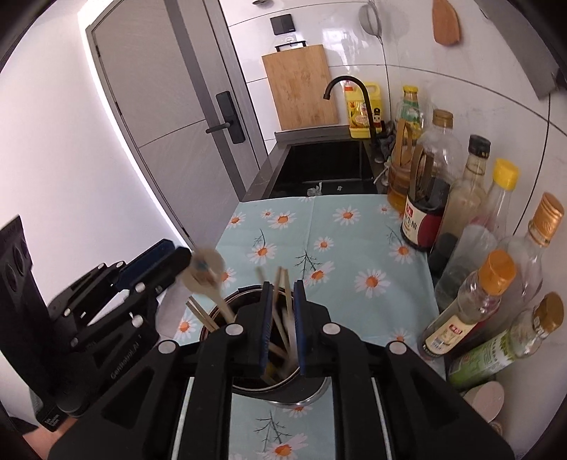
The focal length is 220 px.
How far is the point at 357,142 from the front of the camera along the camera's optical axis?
2.607ft

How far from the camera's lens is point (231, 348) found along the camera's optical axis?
69 mm

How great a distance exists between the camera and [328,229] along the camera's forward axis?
0.46m

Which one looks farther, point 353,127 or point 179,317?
point 179,317

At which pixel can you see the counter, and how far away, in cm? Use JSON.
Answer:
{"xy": [354, 240], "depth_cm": 42.3}

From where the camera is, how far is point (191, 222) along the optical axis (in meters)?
1.54

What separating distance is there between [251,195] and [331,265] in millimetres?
356

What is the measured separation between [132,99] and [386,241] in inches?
56.59

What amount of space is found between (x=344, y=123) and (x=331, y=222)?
1.937 feet

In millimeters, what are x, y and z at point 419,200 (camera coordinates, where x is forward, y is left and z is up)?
(313, -235, 60)

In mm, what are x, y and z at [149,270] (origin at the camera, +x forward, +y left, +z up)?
(126, 89, -24)

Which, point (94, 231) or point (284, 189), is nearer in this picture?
point (284, 189)

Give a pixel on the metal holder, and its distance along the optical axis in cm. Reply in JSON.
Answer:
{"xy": [283, 391], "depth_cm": 14.4}

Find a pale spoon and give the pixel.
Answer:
(205, 274)

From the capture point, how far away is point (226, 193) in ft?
4.21

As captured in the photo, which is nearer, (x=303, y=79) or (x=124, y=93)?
(x=303, y=79)

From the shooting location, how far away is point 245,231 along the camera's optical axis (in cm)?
52.6

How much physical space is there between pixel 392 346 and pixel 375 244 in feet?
1.21

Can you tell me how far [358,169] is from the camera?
0.88 metres

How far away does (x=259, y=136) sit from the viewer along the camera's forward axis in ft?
3.19
